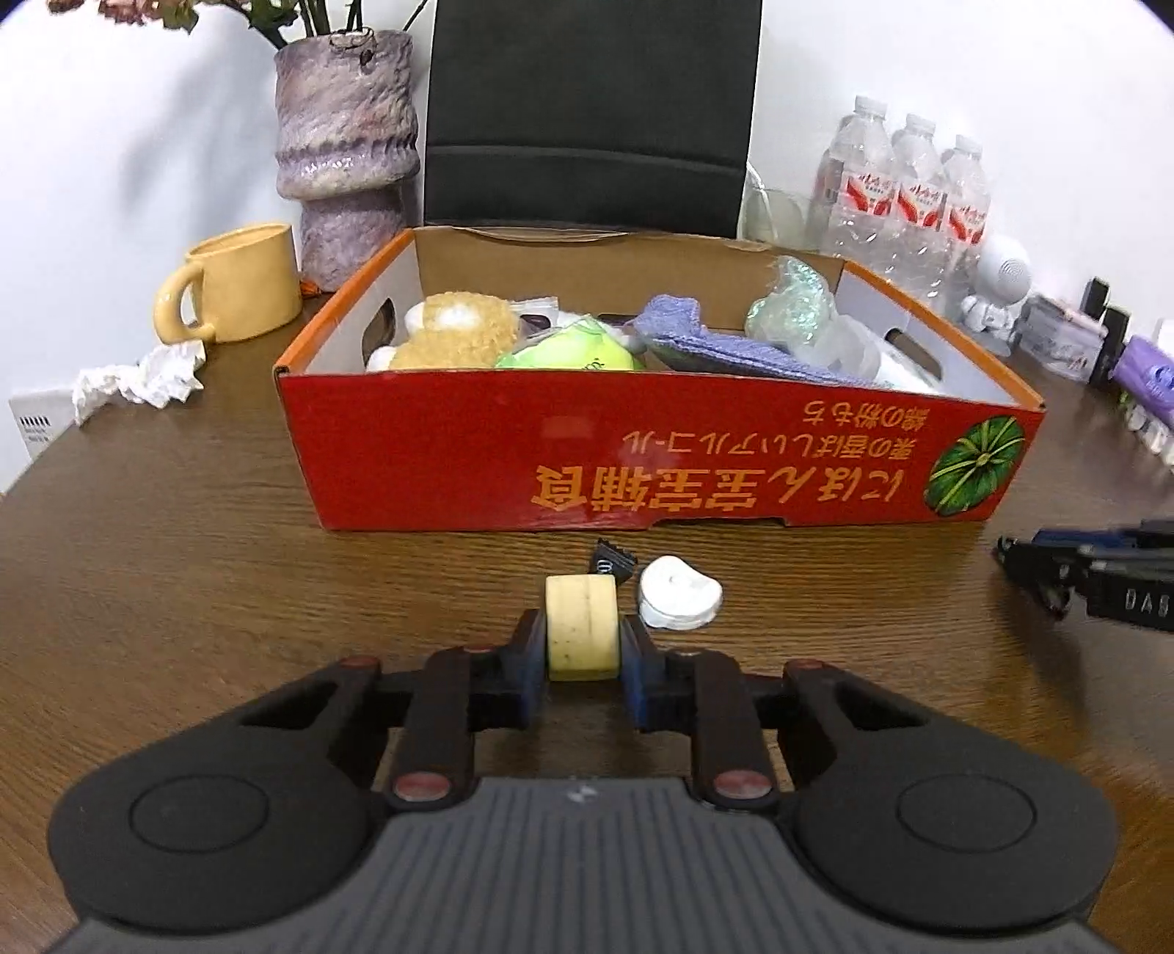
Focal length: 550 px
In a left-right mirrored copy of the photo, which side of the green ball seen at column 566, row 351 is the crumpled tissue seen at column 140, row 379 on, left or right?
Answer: Right.
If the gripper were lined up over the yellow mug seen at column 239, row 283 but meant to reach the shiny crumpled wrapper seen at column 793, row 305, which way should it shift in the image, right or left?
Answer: Right.
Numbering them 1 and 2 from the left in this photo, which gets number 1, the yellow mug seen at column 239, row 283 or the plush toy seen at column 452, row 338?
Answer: The yellow mug.
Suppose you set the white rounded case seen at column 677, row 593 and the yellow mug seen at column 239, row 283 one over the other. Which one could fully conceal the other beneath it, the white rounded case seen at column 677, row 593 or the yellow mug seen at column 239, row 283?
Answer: The yellow mug.
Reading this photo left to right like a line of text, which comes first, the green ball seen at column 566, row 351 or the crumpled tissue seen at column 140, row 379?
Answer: The crumpled tissue.
